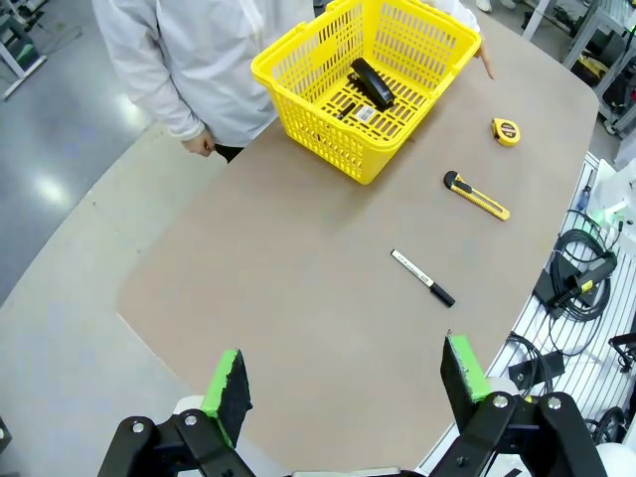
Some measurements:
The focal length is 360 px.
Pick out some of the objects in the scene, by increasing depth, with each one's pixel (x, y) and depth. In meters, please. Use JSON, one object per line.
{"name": "yellow utility knife", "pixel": [452, 180], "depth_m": 0.634}
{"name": "yellow tape measure", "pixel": [505, 131], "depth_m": 0.661}
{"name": "coiled black cable", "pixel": [592, 239], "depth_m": 0.756}

